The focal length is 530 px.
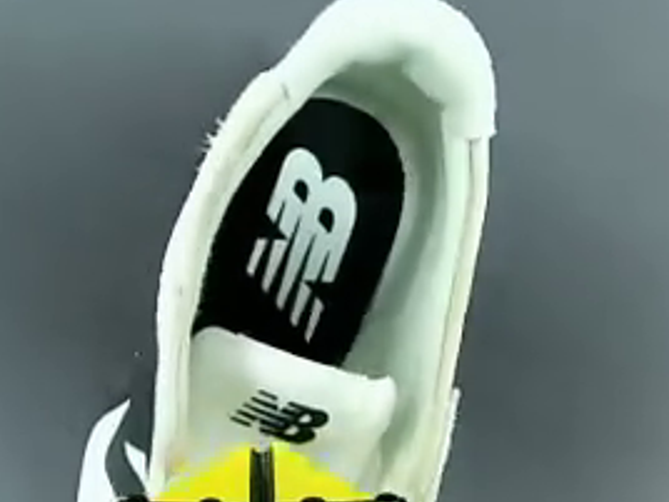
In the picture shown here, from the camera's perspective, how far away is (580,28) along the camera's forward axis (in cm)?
24.2

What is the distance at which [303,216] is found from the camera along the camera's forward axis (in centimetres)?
17.1

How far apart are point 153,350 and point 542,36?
0.779 ft

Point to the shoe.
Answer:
(433, 260)

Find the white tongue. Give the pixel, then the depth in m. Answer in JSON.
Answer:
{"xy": [275, 413], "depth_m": 0.120}

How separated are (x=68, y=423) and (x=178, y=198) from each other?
0.363 ft

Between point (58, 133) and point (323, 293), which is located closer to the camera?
point (323, 293)

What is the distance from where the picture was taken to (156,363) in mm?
204

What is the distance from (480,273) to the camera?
0.23 metres

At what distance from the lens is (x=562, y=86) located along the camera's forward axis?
23.8cm

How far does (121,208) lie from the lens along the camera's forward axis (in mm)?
208

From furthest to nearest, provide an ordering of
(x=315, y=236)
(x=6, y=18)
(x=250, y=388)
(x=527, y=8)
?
(x=527, y=8), (x=6, y=18), (x=315, y=236), (x=250, y=388)

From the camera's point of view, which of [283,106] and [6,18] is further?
[6,18]

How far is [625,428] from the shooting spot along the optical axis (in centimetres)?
23.6

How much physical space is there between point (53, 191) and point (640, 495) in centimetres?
33.8

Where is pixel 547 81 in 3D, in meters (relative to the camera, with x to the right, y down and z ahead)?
(0.107, -0.082, 0.237)

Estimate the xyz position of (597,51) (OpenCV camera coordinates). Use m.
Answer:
(0.144, -0.104, 0.243)

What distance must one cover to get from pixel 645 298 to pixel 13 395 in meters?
0.31

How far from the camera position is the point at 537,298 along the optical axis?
0.23 metres
